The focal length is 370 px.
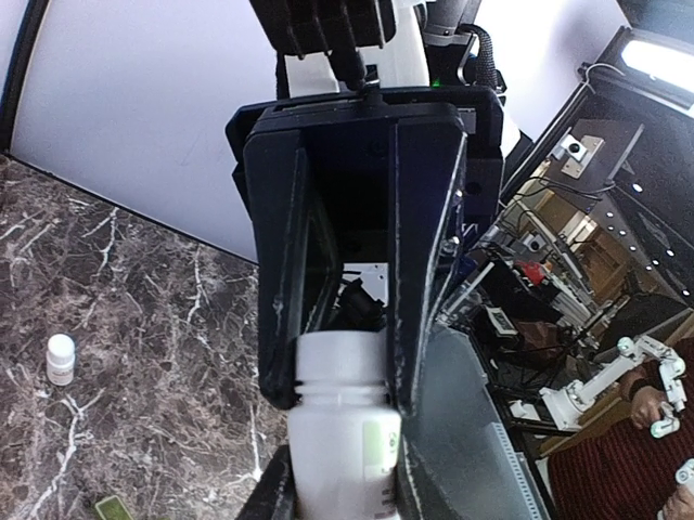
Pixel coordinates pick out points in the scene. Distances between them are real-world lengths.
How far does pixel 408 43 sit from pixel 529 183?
790mm

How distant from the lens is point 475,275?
0.92 m

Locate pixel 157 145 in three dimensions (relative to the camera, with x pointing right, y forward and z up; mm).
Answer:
(-338, 620, 218)

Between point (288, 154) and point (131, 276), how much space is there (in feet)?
1.63

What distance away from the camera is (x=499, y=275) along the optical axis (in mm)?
3488

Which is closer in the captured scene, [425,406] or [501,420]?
[425,406]

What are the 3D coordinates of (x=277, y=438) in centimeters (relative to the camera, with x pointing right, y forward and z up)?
(-8.0, 44.9, -23.3)

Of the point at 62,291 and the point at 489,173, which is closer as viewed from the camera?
the point at 489,173

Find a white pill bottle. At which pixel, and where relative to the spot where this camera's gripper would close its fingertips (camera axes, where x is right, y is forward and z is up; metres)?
(338, 439), offset (-0.002, -0.018, 0.016)

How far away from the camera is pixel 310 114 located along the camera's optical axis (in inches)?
4.67

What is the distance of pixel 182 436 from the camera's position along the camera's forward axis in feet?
1.23

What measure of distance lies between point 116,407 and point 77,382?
54 mm

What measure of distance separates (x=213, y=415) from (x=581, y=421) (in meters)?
1.04

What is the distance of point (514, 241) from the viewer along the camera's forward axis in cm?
89.5

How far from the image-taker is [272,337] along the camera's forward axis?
0.09 metres

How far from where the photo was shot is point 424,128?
0.10 meters

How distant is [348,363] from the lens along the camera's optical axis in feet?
0.27

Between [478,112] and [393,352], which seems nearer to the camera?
[393,352]
